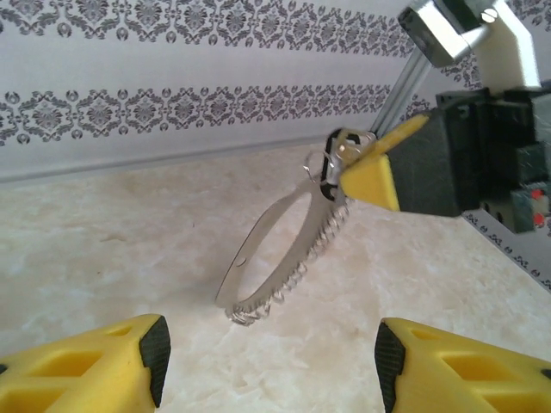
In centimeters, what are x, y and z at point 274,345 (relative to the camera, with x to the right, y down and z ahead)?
(0.5, 14.7, 36.5)

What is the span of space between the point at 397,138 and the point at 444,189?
40mm

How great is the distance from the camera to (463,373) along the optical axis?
7.3 cm

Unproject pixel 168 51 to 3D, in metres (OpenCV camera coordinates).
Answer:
(-0.132, -0.207, 0.439)

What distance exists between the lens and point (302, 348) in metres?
0.371

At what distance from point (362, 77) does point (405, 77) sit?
132mm

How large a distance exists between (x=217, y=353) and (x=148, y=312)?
83 millimetres

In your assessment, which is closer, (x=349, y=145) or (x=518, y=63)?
(x=518, y=63)

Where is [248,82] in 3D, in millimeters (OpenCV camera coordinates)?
(-34, -205, 544)

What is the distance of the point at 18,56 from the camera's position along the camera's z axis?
35.6 cm

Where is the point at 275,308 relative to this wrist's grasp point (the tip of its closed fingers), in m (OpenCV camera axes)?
(0.005, 0.082, 0.304)

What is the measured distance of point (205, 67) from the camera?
48.5 centimetres

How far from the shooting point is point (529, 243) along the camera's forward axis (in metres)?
0.649

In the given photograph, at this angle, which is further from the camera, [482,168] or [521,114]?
[482,168]

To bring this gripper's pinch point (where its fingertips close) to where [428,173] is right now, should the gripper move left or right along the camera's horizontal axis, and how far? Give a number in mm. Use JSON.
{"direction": "right", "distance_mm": 87}

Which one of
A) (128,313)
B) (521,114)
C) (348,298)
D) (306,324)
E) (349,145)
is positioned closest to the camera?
(521,114)

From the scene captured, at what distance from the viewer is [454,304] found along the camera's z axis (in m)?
0.483

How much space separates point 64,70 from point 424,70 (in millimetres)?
686

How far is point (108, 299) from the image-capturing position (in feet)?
1.146

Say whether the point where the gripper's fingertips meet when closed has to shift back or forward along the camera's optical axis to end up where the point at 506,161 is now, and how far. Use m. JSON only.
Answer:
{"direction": "forward", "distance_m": 0.071}

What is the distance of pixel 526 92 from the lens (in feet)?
0.510

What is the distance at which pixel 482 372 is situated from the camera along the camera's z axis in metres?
0.071

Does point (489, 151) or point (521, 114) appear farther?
point (489, 151)

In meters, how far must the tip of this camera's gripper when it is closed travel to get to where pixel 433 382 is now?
0.043

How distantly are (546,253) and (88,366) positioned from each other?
0.790 m

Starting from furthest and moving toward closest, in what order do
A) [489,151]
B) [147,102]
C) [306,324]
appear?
[147,102]
[306,324]
[489,151]

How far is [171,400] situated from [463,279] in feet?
1.497
